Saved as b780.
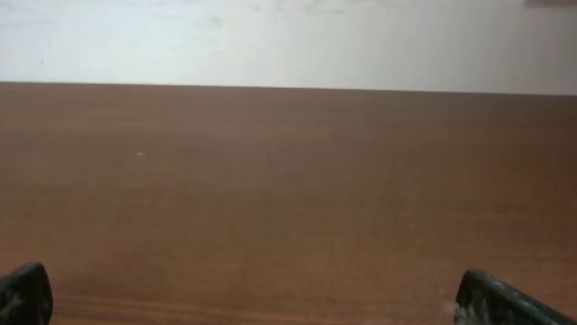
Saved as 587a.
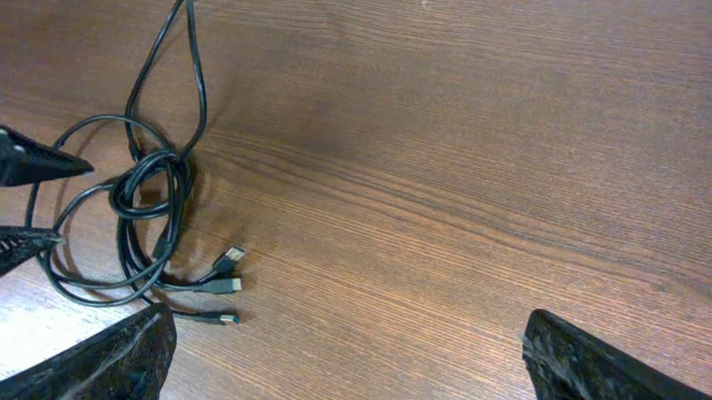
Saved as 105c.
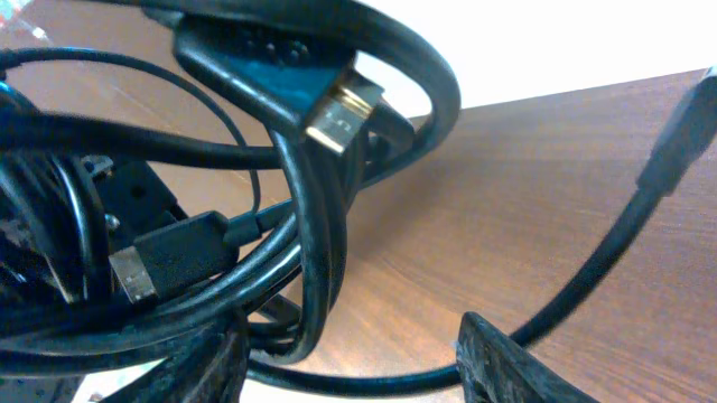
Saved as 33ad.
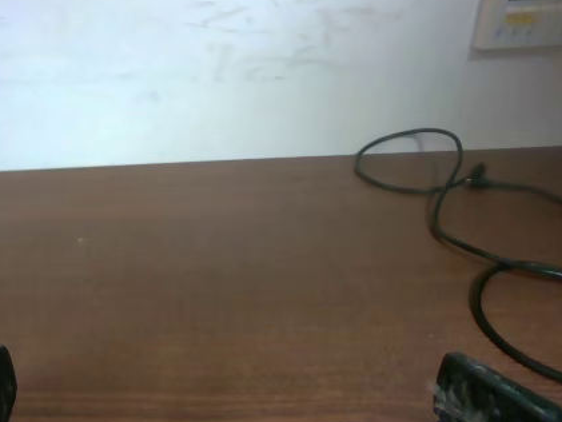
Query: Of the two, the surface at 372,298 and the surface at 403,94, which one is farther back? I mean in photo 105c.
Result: The surface at 403,94
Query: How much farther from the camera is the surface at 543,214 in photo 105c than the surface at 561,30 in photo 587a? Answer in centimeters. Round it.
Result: 18cm
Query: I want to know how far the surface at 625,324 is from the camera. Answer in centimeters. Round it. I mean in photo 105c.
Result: 36cm
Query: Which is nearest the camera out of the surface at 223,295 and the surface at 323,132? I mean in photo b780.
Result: The surface at 223,295
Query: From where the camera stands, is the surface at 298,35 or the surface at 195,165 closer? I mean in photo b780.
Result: The surface at 195,165
